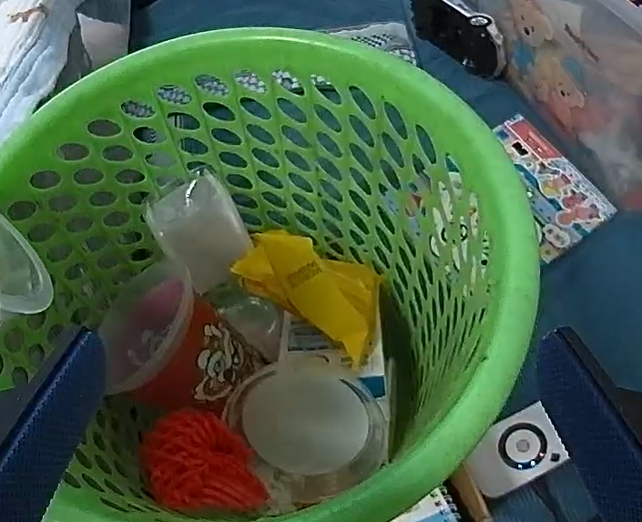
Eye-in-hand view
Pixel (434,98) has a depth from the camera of 253 millimeters.
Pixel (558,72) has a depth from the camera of 565 millimeters.
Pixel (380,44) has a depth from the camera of 782 millimeters.
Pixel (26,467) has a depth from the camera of 79 millimeters.
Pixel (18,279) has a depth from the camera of 162 millimeters.
